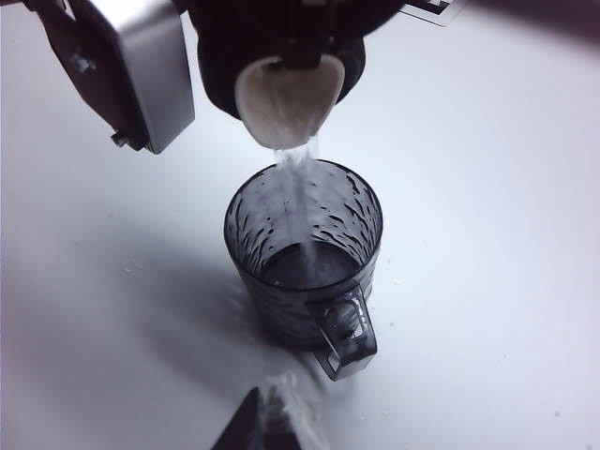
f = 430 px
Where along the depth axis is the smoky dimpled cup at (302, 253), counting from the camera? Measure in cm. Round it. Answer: 28
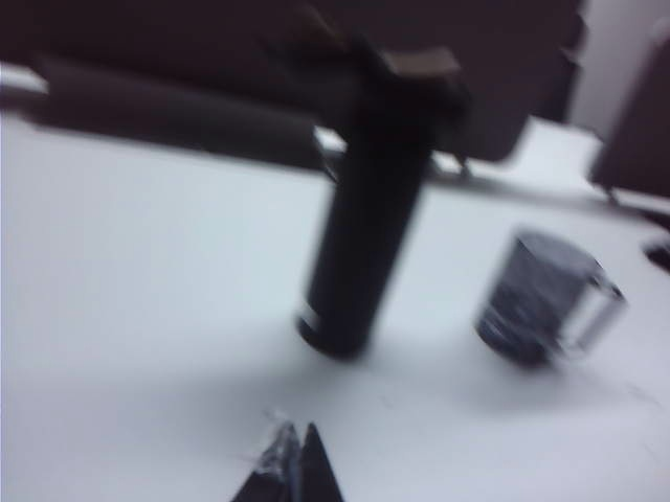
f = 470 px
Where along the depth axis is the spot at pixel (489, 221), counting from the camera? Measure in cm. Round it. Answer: 73
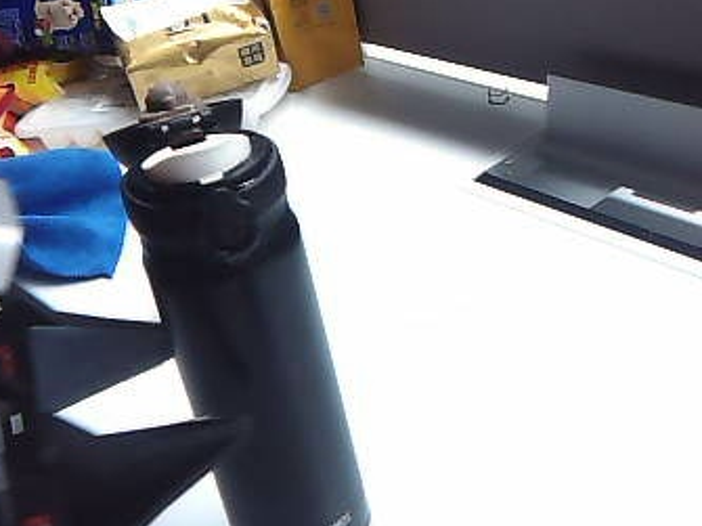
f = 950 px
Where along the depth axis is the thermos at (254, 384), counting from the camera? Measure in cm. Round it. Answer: 39
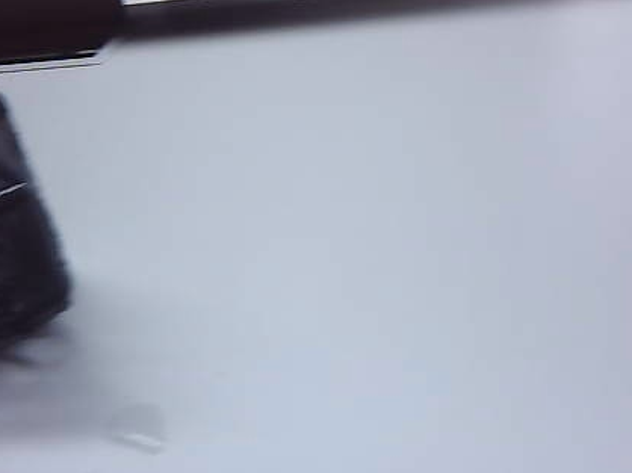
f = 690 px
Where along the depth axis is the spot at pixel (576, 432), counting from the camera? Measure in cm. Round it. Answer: 24
